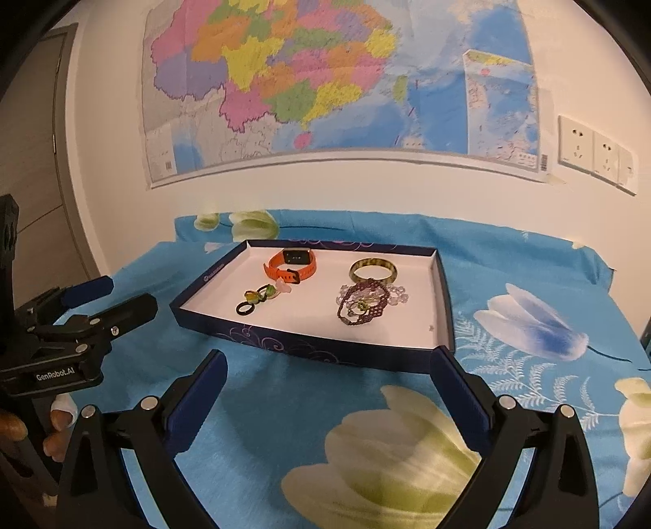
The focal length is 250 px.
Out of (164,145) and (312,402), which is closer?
(312,402)

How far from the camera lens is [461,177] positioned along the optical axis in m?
0.34

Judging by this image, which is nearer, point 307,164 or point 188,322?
point 188,322

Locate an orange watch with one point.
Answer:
[291, 265]

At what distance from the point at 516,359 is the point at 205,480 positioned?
0.28 m

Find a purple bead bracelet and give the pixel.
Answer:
[361,307]

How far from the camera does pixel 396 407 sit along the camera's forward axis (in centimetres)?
16.7

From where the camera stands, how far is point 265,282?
329 millimetres

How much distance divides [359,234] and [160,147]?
1.874 feet

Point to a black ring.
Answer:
(245,309)

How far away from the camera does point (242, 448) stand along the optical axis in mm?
145

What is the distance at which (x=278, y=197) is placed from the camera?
464 mm

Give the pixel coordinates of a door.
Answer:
[29, 171]

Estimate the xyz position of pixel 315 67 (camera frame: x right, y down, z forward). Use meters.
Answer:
(-0.019, -0.359, 0.303)

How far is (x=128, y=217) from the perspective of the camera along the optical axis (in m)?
0.68

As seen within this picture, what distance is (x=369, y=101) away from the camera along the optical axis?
0.32m

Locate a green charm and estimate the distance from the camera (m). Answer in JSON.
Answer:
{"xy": [272, 291], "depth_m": 0.296}

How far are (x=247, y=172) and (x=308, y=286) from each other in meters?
0.30

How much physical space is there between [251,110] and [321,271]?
13.48 inches

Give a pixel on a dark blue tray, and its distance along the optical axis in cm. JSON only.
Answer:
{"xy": [309, 346], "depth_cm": 20.6}

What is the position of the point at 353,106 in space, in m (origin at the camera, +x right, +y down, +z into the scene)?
(0.043, -0.282, 0.330)

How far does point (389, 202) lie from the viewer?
0.40 metres
